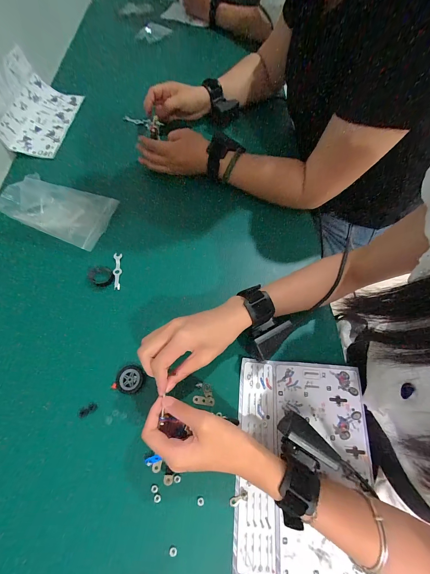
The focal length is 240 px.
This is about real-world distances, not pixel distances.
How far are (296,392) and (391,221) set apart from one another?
504 mm

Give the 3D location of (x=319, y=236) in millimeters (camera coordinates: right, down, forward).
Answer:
(269, -126, 615)

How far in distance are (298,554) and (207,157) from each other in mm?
583

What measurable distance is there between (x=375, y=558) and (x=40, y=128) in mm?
886

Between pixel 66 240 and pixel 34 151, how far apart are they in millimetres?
273

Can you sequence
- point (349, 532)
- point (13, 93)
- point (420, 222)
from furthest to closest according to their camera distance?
1. point (13, 93)
2. point (420, 222)
3. point (349, 532)

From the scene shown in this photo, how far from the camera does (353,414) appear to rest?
30.6cm

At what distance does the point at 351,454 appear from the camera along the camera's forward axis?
11.34 inches

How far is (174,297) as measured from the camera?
0.640m

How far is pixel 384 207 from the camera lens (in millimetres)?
553

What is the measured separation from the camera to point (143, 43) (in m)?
0.827

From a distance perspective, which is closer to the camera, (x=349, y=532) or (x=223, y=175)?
(x=349, y=532)

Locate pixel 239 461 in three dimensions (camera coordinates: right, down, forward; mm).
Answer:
(25, 179, 232)

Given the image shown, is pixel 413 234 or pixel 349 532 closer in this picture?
pixel 349 532

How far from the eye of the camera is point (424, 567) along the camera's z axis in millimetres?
194

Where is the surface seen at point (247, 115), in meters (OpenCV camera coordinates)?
(0.078, -0.401, 0.583)

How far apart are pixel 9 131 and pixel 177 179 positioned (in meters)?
0.366

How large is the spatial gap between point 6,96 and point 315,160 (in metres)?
0.630

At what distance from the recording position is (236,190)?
494 mm

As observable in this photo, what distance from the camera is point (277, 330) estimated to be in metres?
0.325

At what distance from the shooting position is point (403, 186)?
0.517 meters

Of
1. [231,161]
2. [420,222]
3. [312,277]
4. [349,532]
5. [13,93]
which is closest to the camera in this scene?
[349,532]

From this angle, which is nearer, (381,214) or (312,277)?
(312,277)
